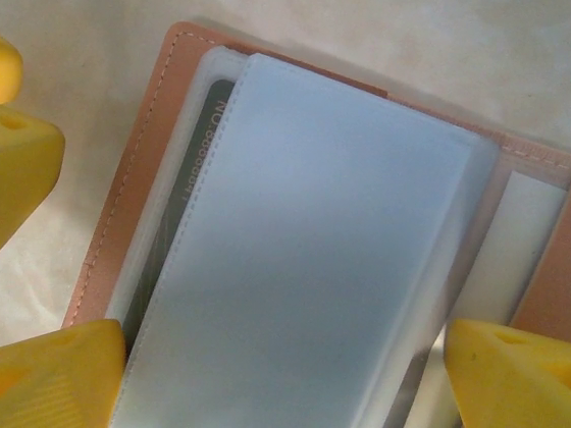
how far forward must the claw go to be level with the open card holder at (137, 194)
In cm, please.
Approx. 2.6 centimetres
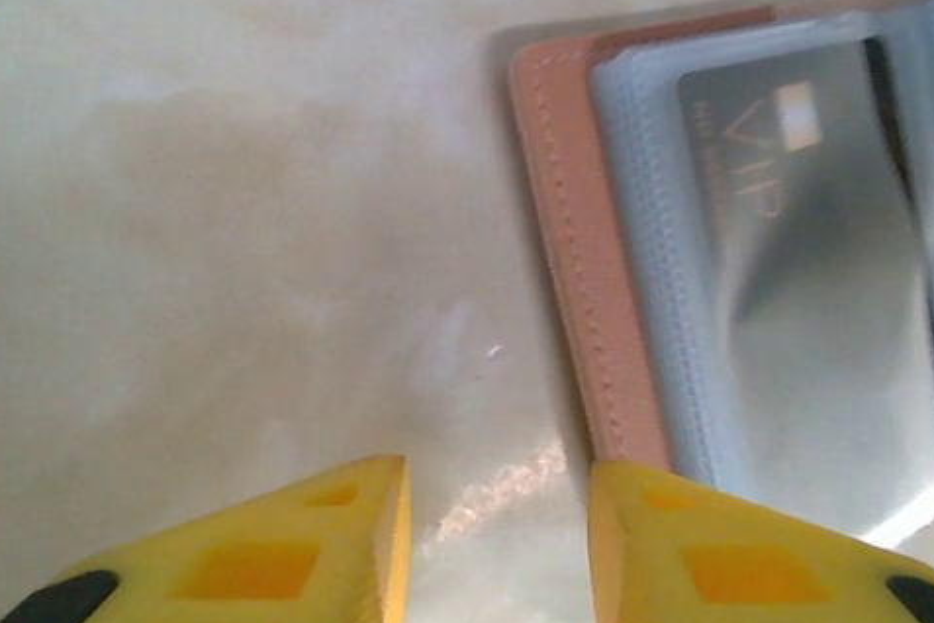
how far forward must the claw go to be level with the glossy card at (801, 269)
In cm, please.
Approx. 4.7 centimetres
